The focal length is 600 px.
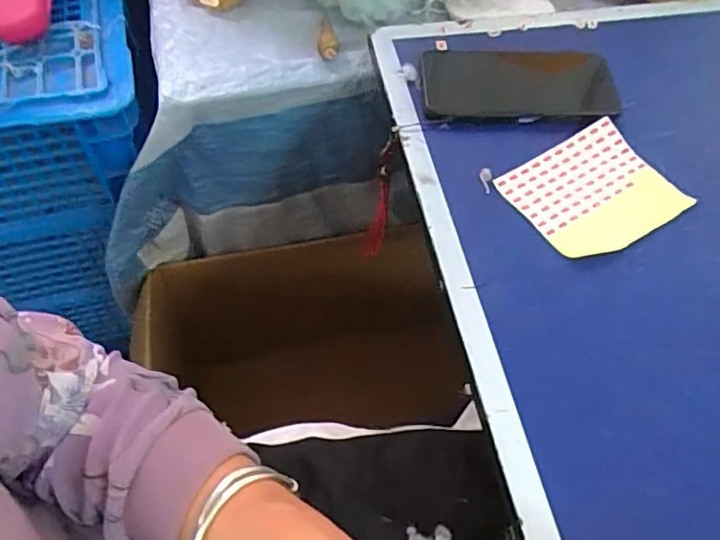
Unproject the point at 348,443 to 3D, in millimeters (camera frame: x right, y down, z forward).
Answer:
(-9, 136, 467)

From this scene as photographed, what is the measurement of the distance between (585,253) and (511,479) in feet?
0.574

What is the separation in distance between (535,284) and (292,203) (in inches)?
13.25

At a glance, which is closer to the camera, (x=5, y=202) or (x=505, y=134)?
(x=505, y=134)

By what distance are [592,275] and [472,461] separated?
0.157 m

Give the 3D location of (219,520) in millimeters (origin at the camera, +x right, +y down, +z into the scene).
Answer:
(-70, 125, 298)

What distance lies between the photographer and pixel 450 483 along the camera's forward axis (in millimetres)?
416

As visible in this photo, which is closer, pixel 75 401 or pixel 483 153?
pixel 75 401

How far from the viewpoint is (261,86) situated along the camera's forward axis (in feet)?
1.789

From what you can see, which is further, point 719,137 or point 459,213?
point 719,137

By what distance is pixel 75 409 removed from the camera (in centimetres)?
33.3

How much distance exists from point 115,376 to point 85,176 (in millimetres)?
314

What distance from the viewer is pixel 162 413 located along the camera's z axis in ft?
1.109

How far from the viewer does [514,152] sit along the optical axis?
478 mm

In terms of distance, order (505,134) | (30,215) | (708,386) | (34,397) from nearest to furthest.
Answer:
(34,397) → (708,386) → (505,134) → (30,215)

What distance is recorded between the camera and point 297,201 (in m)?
0.673

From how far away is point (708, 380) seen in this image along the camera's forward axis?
38.4 centimetres

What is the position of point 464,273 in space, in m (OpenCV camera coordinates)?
(0.073, 0.002, 0.414)

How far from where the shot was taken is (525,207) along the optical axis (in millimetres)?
454

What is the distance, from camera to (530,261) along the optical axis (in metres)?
0.424

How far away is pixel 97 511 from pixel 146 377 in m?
0.078

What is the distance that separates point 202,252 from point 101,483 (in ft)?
1.396

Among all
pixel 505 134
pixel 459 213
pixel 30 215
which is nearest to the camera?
pixel 459 213
